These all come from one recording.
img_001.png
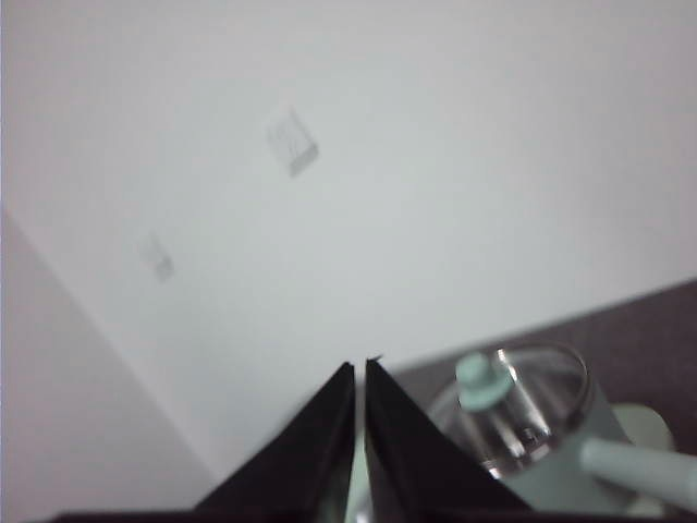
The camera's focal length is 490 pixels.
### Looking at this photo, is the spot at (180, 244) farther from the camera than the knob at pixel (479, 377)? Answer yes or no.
yes

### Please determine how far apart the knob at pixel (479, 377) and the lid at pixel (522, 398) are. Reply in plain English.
Close to 62 mm.

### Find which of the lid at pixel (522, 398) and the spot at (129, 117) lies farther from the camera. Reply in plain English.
the spot at (129, 117)

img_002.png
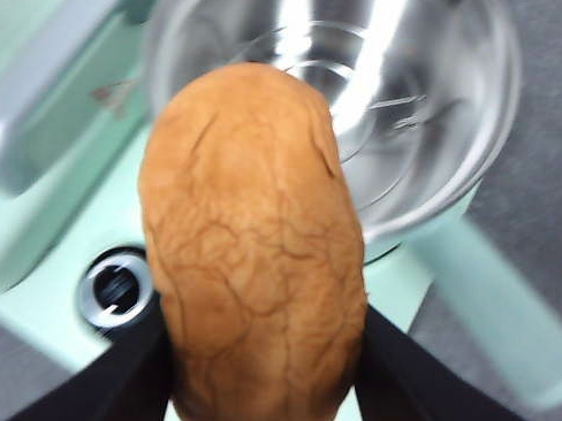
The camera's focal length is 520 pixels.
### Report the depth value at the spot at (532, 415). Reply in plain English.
I'd say 316 mm.

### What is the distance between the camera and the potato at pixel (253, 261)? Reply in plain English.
About 97 mm.

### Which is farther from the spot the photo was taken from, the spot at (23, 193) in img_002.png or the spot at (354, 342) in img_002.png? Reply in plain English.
The spot at (23, 193) in img_002.png is more distant.

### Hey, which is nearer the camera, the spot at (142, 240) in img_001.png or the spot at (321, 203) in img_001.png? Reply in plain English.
Pretty sure it's the spot at (321, 203) in img_001.png.

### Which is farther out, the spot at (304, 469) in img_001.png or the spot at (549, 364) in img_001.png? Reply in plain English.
It's the spot at (549, 364) in img_001.png.

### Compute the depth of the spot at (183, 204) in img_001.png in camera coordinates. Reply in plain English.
Somewhere near 994 mm.

